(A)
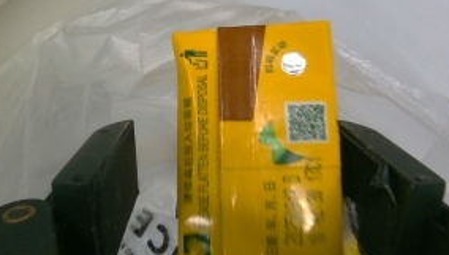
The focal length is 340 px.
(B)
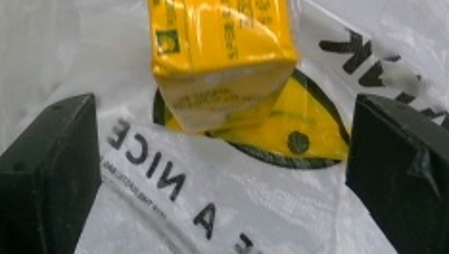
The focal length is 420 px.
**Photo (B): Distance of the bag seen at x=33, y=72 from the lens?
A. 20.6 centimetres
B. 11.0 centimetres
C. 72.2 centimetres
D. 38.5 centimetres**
A. 20.6 centimetres

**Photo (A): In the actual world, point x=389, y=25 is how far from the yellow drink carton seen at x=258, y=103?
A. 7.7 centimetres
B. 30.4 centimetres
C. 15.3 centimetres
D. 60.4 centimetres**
C. 15.3 centimetres

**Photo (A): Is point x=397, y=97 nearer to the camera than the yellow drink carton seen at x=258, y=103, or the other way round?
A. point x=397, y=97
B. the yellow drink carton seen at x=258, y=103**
B. the yellow drink carton seen at x=258, y=103

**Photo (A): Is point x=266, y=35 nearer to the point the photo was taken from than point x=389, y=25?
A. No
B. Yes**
B. Yes

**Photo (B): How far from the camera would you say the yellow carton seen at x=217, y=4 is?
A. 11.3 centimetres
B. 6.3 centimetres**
A. 11.3 centimetres

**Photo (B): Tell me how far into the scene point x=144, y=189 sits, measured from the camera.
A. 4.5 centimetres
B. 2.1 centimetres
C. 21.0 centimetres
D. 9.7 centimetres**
C. 21.0 centimetres

